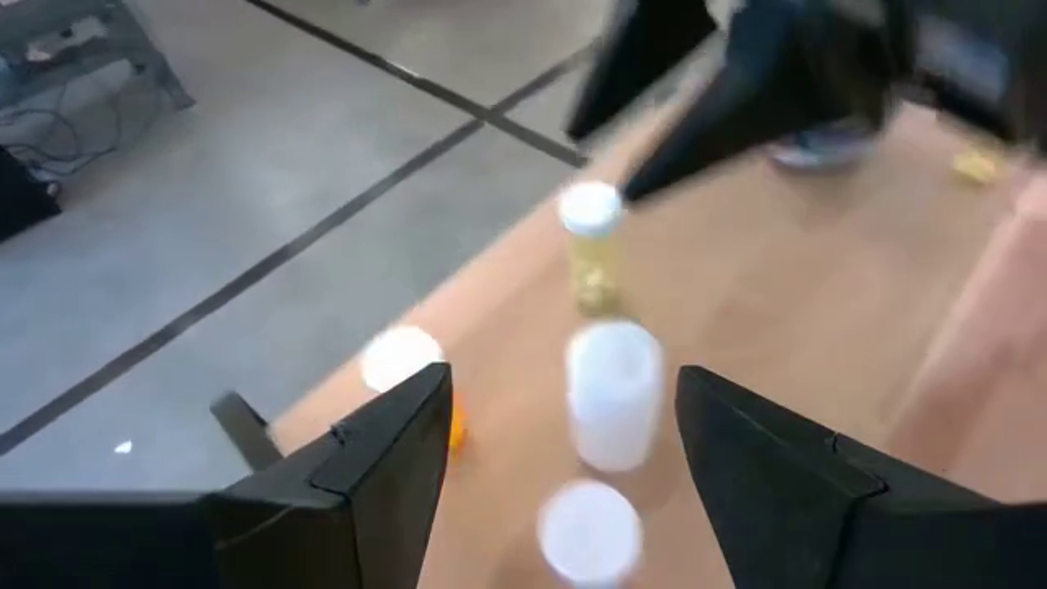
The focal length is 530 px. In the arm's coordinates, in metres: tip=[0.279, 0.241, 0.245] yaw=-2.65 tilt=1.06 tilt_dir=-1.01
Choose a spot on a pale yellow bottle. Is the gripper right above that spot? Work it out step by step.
Pale yellow bottle: at (591, 202)
Where the gripper would land: (584, 483)
Error right in the image ≈ 0.010 m
Error up in the image ≈ 0.119 m
Image right, in the arm's axes = (cos(yaw), sin(yaw)) = (cos(-2.65), sin(-2.65)) = (-0.882, -0.472)
Image up, in the arm's axes = (-sin(yaw), cos(yaw)) = (0.472, -0.882)
Move = error right · image right + error up · image up = 0.010 · (-0.882, -0.472) + 0.119 · (0.472, -0.882) = (0.047, -0.110) m
New position = tip + move = (0.279, 0.241) + (0.047, -0.110) = (0.326, 0.131) m
Distance to move = √(0.047² + (-0.110)²) = 0.120 m
Lined up (within 0.02 m)? 0.120 ≥ 0.02, so no
